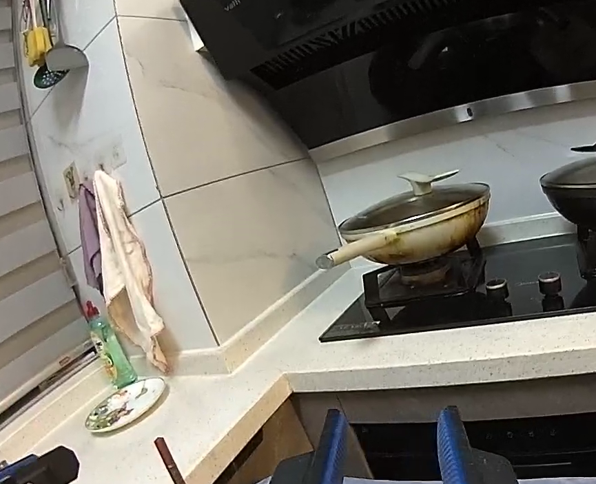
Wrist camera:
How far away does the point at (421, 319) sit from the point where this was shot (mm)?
The point at (421, 319) has a depth from the camera of 716 millimeters.

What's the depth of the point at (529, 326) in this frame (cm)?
The camera sees the point at (529, 326) at a depth of 55.2 centimeters.

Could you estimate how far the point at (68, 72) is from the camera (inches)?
Looking through the camera, the point at (68, 72) is about 30.7 inches away.

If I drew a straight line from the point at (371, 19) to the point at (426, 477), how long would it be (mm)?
Going straight from the point at (371, 19) to the point at (426, 477) covers 889 millimeters.

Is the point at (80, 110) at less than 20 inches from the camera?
Nope.

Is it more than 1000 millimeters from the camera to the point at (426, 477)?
Nope.

